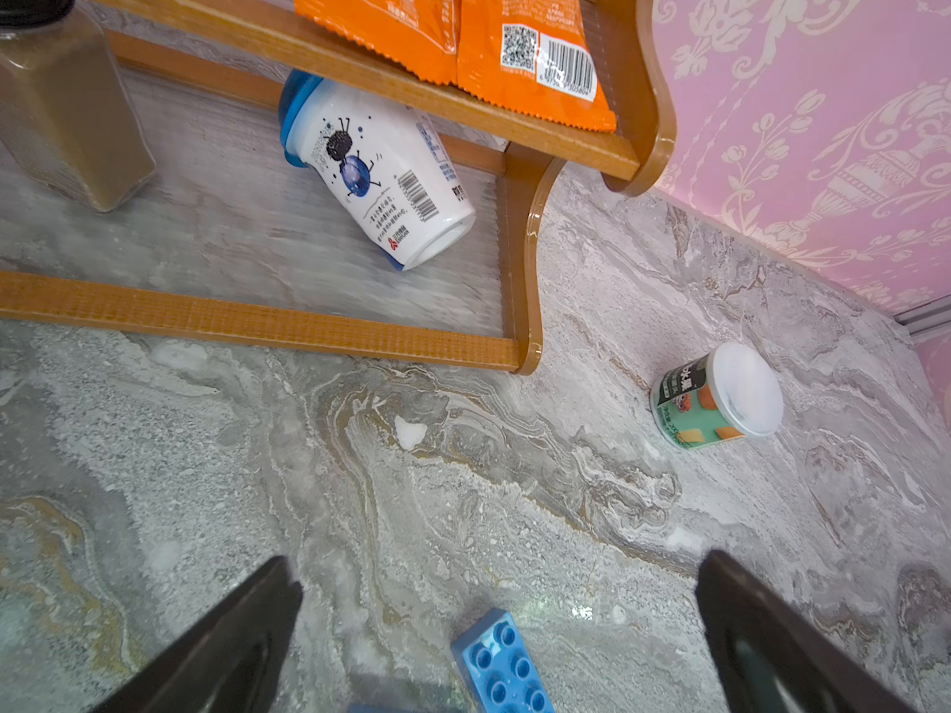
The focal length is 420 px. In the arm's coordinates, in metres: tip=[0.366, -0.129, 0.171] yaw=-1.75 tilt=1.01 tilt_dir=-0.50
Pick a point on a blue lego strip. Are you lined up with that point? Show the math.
Blue lego strip: pixel (497, 668)
Spot straight below the gripper: (368, 565)
Gap right in the picture ≈ 0.068 m
Gap up in the picture ≈ -0.045 m
Picture right, in the arm's axes = (cos(yaw), sin(yaw)) = (cos(-1.75), sin(-1.75)) = (-0.178, -0.984)
Picture up, in the arm's axes = (-sin(yaw), cos(yaw)) = (0.984, -0.178)
Move = gap right × picture right + gap up × picture up = 0.068 × (-0.178, -0.984) + (-0.045) × (0.984, -0.178) = (-0.056, -0.059) m
Target = tip + move = (0.366, -0.129) + (-0.056, -0.059) = (0.310, -0.188) m
Length of the move = √((-0.056)² + (-0.059)²) = 0.081 m
Lined up (within 0.02 m)? 0.081 ≥ 0.02, so no
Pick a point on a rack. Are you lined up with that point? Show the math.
Rack: pixel (189, 2)
Spot straight below the gripper: (368, 565)
Gap right in the picture ≈ -0.100 m
Gap up in the picture ≈ 0.144 m
Picture right, in the arm's axes = (cos(yaw), sin(yaw)) = (cos(-1.75), sin(-1.75)) = (-0.178, -0.984)
Picture up, in the arm's axes = (-sin(yaw), cos(yaw)) = (0.984, -0.178)
Move = gap right × picture right + gap up × picture up = -0.100 × (-0.178, -0.984) + 0.144 × (0.984, -0.178) = (0.159, 0.073) m
Target = tip + move = (0.366, -0.129) + (0.159, 0.073) = (0.525, -0.056) m
Length of the move = √(0.159² + 0.073²) = 0.175 m
Lined up (within 0.02 m)? 0.175 ≥ 0.02, so no
